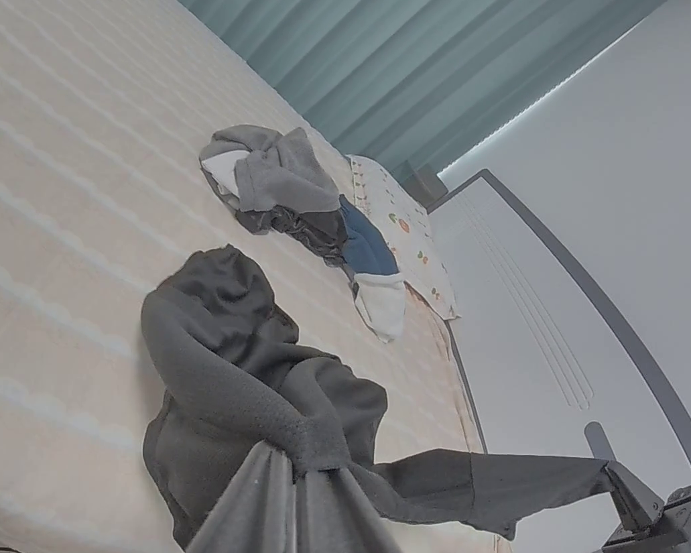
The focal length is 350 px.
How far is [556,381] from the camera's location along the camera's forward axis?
2.460 feet

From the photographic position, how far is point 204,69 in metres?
0.780

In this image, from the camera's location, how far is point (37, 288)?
8.51 inches

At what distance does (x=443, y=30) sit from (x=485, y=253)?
1083 mm

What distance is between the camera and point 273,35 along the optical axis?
138.2 cm

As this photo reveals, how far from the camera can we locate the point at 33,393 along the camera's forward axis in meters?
0.178

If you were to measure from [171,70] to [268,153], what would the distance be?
0.350 m

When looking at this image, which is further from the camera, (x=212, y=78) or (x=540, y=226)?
(x=540, y=226)

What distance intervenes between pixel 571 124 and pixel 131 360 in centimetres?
170.5

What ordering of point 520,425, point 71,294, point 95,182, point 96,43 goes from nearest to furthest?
point 71,294 → point 95,182 → point 96,43 → point 520,425

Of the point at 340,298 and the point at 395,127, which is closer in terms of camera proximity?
the point at 340,298

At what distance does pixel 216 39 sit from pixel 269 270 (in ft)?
3.536

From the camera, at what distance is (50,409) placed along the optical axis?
18.3 cm

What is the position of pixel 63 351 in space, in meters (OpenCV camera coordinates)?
(-0.216, 0.061, 0.212)

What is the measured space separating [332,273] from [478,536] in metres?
0.588

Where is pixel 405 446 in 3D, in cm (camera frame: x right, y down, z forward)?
(10.4, 27.6, 54.1)

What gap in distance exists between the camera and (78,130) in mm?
326

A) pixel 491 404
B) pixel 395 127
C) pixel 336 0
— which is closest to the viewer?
pixel 491 404

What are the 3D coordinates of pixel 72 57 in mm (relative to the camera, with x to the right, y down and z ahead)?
(-409, -342, 374)

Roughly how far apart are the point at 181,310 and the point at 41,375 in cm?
12.5

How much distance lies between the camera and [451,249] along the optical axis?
4.328ft

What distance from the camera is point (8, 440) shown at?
0.149 metres

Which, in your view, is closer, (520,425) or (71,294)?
(71,294)
